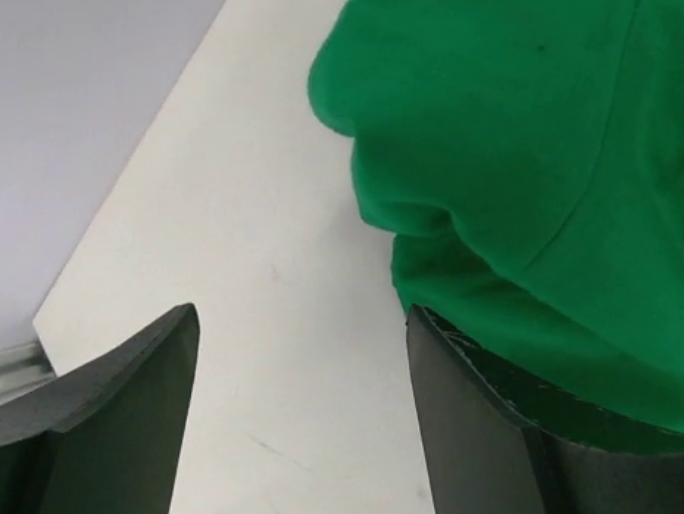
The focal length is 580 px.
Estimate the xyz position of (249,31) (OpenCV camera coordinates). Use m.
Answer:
(-0.042, -0.102, 0.259)

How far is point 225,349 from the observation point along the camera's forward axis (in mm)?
305

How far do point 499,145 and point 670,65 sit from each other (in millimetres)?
50

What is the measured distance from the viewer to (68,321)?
1.319ft

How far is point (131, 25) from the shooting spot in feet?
0.81

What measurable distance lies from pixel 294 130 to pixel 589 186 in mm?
140

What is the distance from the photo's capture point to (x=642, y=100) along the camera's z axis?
15.3 centimetres

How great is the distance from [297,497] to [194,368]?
0.17m

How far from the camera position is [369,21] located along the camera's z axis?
0.603 ft

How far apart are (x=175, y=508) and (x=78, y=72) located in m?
0.27

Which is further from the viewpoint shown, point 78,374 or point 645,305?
point 645,305

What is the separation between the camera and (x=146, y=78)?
0.916 feet

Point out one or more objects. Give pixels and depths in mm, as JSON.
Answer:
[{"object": "green cloth", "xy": [539, 111], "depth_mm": 153}]

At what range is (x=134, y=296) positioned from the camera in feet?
1.14

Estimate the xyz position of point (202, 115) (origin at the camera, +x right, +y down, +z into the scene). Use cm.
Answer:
(-7.1, -7.1, 28.6)

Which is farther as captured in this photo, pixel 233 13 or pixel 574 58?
pixel 233 13

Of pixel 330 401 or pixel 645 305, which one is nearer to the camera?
pixel 645 305

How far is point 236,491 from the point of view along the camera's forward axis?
1.053ft
